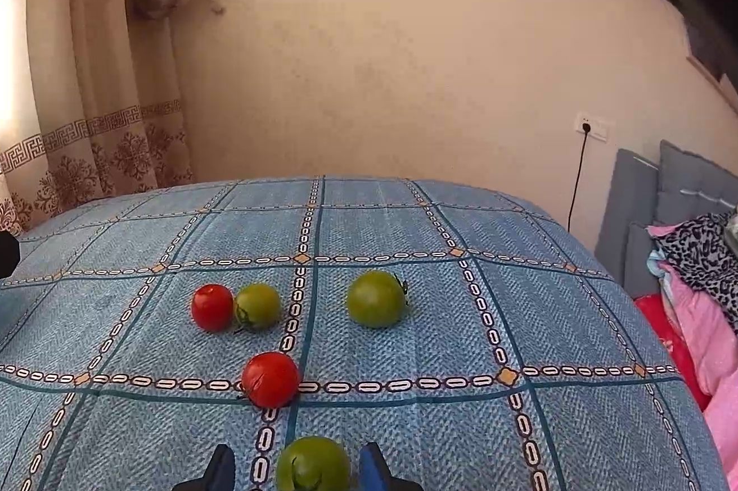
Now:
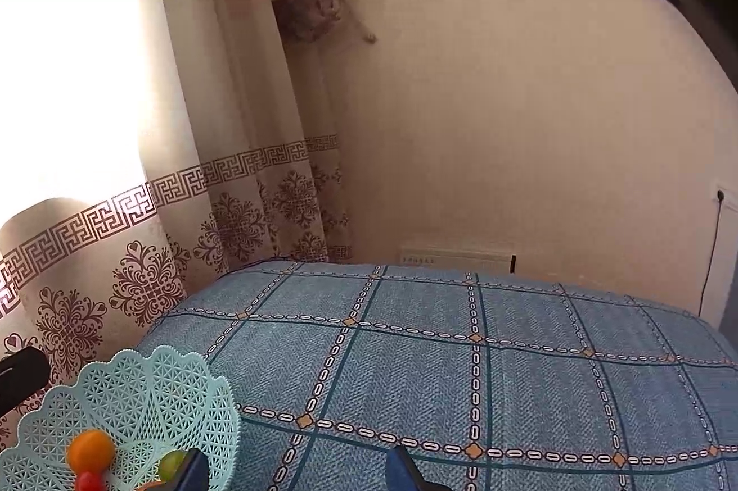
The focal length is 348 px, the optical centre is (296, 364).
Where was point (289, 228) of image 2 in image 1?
[126, 182]
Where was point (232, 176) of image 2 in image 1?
[70, 141]
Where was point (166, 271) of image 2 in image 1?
[7, 217]
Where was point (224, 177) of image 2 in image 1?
[64, 142]
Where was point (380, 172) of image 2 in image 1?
[220, 128]
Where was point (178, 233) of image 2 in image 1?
[22, 190]
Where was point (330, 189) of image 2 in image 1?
[174, 147]
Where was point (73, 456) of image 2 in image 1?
out of view
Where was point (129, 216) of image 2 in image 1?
out of view
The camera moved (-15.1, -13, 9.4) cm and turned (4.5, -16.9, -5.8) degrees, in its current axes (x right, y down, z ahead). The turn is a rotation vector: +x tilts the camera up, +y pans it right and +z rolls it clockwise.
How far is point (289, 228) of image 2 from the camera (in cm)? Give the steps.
Same point in image 1: (126, 182)
Lens distortion: too large to triangulate
Depth by eye ~ 80.3 cm
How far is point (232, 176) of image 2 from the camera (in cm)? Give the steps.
Same point in image 1: (70, 141)
Lens distortion: too large to triangulate
Depth by eye ~ 57.6 cm
